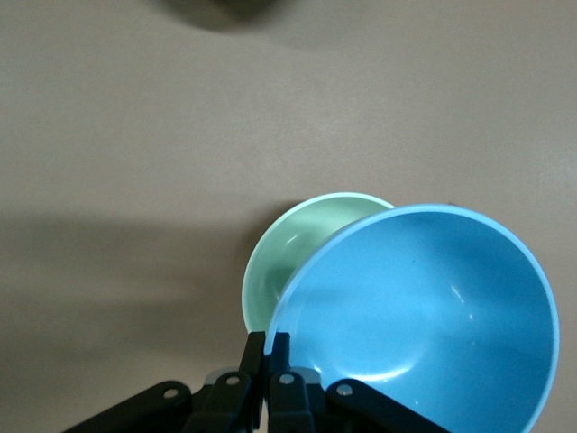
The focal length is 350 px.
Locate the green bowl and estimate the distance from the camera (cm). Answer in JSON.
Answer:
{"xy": [278, 262], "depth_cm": 25.8}

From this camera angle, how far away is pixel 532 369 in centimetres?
15.5

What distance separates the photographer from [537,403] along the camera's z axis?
0.150m

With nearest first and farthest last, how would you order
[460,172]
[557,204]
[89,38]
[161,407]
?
[161,407]
[89,38]
[460,172]
[557,204]

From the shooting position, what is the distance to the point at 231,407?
0.326 feet

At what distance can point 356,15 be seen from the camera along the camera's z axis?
0.877 ft

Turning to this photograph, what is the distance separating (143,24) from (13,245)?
17.6cm

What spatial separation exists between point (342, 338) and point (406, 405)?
0.148 feet

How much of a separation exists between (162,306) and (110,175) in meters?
0.103

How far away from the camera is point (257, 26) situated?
25.3 centimetres

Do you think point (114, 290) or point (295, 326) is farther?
point (114, 290)

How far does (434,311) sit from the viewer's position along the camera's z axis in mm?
178

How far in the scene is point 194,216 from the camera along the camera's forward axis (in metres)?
0.261

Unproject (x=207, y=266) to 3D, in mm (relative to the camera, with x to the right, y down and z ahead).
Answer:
(-64, 35, 268)

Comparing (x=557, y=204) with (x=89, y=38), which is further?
(x=557, y=204)

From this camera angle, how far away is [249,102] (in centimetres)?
25.9

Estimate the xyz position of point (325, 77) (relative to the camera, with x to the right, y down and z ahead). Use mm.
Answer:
(27, -110, 269)

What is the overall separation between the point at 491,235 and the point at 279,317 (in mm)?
96
